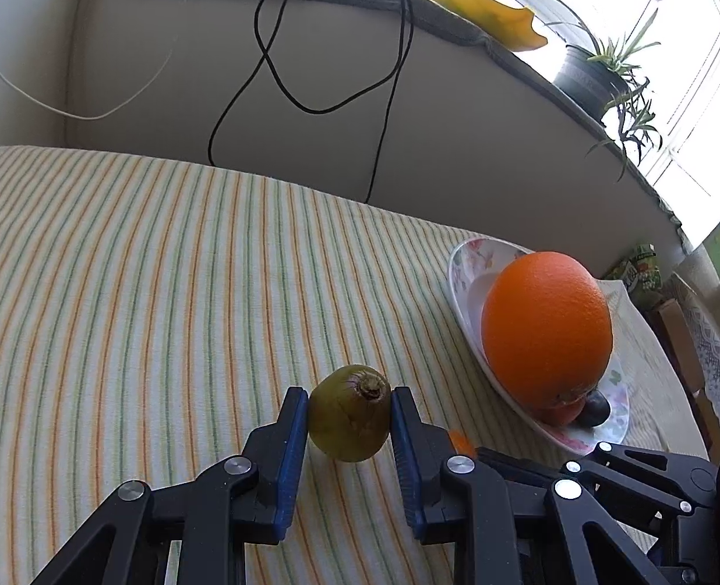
Q: Tell me the distance from the viewpoint to the kiwi @ (349, 412). (Unit: cm) Number only.
A: 10.9
Q: Work out how far the spot at (529, 320) is from the camera's viewpoint. (Unit: cm) Number only.
A: 13.4
Q: Depth difference? the spot at (148, 184) vs. the spot at (209, 378). (Unit: cm) Number only.
A: 5.7
Q: depth of the spot at (440, 337)
(Unit: cm) Number only.
A: 21.3
Q: What's the camera depth reading for the spot at (596, 358)? (Unit: cm) Number only.
A: 12.5
Q: Estimate depth: the spot at (622, 402). (Unit: cm) Number only.
A: 20.5
